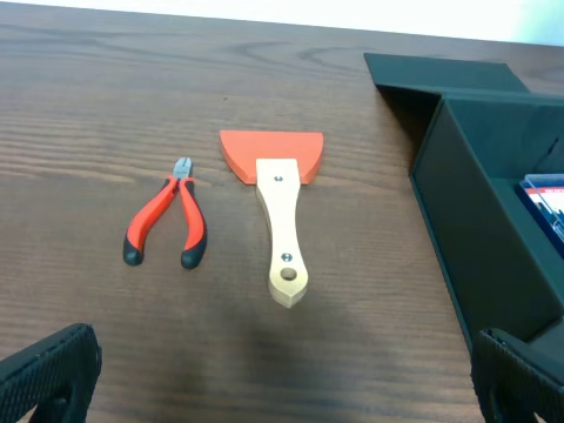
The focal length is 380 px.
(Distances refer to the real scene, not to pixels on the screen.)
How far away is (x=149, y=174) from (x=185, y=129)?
0.218 feet

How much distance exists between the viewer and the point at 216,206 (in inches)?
11.78

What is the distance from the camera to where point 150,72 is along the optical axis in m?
0.43

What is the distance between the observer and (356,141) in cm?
37.1

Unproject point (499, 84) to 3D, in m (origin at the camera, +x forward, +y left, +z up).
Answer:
(0.474, -0.275, 0.161)

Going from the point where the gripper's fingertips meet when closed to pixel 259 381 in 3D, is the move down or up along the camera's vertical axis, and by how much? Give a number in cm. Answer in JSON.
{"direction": "down", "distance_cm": 6.1}

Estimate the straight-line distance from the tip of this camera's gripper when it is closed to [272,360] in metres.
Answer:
0.14

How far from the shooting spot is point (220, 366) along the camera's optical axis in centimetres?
21.7

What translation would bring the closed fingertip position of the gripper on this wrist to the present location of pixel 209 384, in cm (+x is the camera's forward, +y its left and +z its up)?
(11.4, 4.0, -6.1)

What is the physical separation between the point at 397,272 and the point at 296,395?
4.42 inches

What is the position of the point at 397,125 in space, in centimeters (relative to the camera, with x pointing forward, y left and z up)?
(39.6, -12.1, 9.0)

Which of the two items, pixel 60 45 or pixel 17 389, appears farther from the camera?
pixel 60 45

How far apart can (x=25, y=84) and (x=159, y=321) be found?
12.63 inches

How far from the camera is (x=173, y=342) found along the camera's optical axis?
0.22m

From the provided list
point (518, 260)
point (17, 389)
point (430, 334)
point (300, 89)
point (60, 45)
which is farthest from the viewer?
point (60, 45)

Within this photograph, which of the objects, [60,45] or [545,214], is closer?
[545,214]

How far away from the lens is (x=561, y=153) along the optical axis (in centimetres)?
32.2

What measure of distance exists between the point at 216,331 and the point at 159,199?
4.37 inches

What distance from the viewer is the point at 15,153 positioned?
0.32 meters

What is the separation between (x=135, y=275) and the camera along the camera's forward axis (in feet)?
0.83

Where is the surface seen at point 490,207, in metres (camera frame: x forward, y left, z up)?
(0.218, -0.121, 0.002)

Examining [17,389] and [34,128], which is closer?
[17,389]

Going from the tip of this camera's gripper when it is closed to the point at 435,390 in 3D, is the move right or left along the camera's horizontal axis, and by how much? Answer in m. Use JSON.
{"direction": "right", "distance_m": 0.087}

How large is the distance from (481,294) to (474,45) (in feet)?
1.53

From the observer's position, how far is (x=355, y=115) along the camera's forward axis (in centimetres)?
40.2

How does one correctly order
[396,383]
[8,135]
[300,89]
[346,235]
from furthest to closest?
[300,89] > [8,135] > [346,235] > [396,383]

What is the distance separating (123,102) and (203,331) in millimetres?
265
